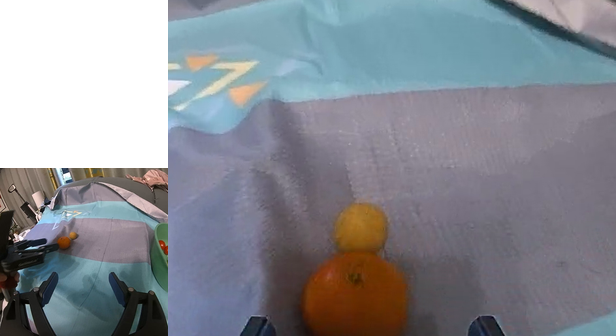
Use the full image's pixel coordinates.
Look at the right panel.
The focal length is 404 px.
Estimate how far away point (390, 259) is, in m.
0.20
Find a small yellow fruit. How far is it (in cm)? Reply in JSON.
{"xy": [361, 226], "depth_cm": 18.5}
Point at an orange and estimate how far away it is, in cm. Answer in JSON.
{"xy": [354, 305], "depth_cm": 14.7}
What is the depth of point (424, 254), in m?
0.20
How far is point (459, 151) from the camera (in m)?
0.24
